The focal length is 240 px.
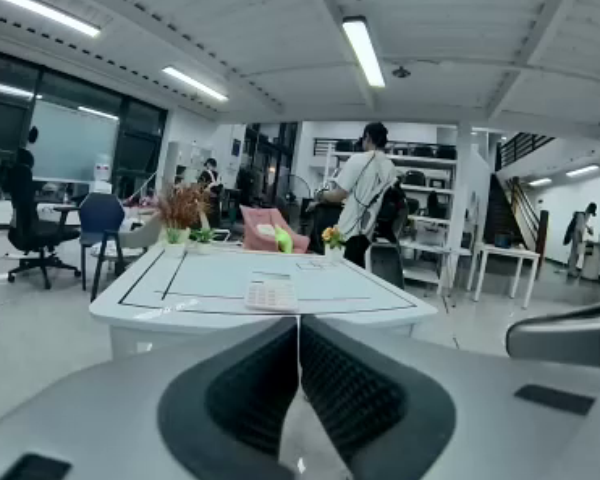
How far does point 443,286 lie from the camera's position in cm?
330.0

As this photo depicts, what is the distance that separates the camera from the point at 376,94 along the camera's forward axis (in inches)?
129.43

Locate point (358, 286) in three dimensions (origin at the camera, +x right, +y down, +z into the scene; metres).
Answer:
(0.182, 0.150, 0.765)

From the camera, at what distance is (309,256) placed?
1081mm

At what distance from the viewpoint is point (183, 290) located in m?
0.53

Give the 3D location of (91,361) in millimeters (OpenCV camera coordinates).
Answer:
(-1180, 750, 1107)

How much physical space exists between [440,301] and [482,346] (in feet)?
3.50

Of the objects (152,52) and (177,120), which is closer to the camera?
(152,52)

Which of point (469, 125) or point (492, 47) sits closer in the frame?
point (492, 47)

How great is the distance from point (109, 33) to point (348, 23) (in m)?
3.04

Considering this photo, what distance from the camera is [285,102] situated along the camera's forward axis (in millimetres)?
4088

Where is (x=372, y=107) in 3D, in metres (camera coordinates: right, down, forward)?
(1.190, -2.090, 3.458)

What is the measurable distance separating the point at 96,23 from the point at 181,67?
55.67 inches

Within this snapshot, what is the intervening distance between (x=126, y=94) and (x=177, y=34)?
6.513 ft

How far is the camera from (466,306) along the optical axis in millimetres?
2735

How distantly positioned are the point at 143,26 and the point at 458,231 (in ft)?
15.83

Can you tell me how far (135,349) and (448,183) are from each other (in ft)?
12.93

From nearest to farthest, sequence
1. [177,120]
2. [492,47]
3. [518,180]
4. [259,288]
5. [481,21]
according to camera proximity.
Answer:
[259,288], [481,21], [492,47], [177,120], [518,180]

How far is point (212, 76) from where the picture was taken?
322.8 cm

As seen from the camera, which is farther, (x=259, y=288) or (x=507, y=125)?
(x=507, y=125)

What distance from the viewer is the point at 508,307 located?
8.763 feet

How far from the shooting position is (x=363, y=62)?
6.529 ft

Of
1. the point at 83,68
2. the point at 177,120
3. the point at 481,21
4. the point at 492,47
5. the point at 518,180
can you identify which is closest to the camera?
the point at 481,21
